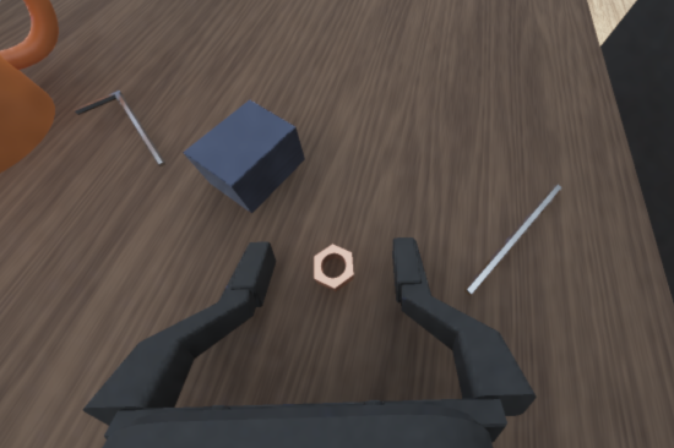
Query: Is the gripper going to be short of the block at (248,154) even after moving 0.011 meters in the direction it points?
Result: Yep
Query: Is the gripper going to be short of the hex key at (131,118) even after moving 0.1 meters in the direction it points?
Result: Nope
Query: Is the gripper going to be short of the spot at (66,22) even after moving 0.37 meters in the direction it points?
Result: Nope
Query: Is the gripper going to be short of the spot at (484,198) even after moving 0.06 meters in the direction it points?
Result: Nope
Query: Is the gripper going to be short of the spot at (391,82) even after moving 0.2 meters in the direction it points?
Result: Nope
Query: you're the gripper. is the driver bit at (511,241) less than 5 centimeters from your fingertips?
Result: Nope
